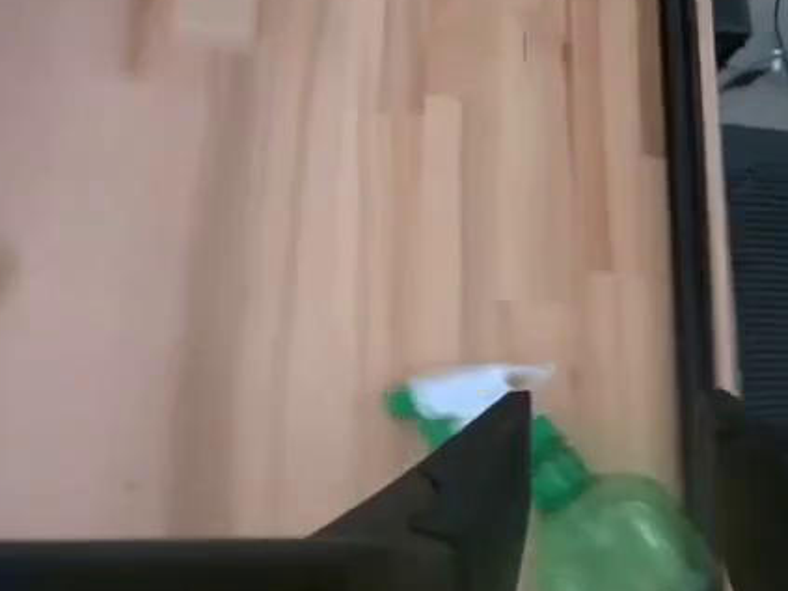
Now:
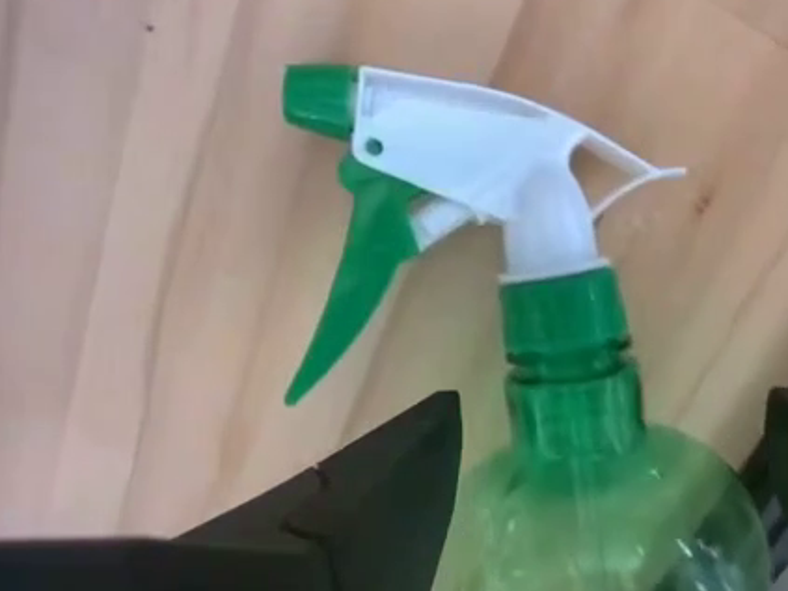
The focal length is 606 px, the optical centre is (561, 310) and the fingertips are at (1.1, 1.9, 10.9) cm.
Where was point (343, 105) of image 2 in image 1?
[409, 400]
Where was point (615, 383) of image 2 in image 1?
[563, 457]
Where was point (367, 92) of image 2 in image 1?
[417, 388]
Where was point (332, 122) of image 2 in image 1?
[408, 409]
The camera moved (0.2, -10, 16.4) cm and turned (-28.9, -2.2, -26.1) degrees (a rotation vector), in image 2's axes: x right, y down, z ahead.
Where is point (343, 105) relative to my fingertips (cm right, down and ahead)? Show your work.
Match in image 1: (409, 400)
Lens distortion: small
With the camera's turn undone = (409, 400) rotated by (28.9, 2.2, 26.1) degrees = (469, 16)
Disparity in x = 469 - 343 = 126 px
Pixels from centre = 469 - 561 = -92 px
Depth = (focal length * move right - pixels from centre * move ahead) / disparity = (606 * 0.2 - (-92) * 16.4) / 126 = (121.2 - (-1508.8)) / 126 = 1630 / 126 = 12.9 cm
Right of the camera = (x - centre x) * depth / focal length = (343 - 561) * 12.9 / 606 = -4.6 cm
Down from the camera = (y - centre y) * depth / focal length = (105 - 310) * 12.9 / 606 = -4.4 cm
Offset = (right, down, depth) - fingertips = (-4.6, -4.4, 12.9) - (1.1, 1.9, 10.9) = (-5.7, -6.3, 2.0) cm
Between the fingers? no
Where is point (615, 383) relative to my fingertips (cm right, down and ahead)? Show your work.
Match in image 1: (563, 457)
Lens distortion: small
With the camera's turn undone = (563, 457) rotated by (28.9, 2.2, 26.1) degrees = (591, 146)
Disparity in y = 146 - 383 = -237 px
Pixels from centre = 146 - 310 = -164 px
Depth = (focal length * move down - pixels from centre * move ahead) / disparity = (606 * (-10) - (-164) * 16.4) / (-237) = (-6060 - (-2689.6)) / (-237) = -3370.4 / (-237) = 14.2 cm
Right of the camera = (x - centre x) * depth / focal length = (615 - 561) * 14.2 / 606 = 1.3 cm
Down from the camera = (y - centre y) * depth / focal length = (383 - 310) * 14.2 / 606 = 1.7 cm
Offset = (right, down, depth) - fingertips = (1.3, 1.7, 14.2) - (1.1, 1.9, 10.9) = (0.2, -0.2, 3.3) cm
Between the fingers? no
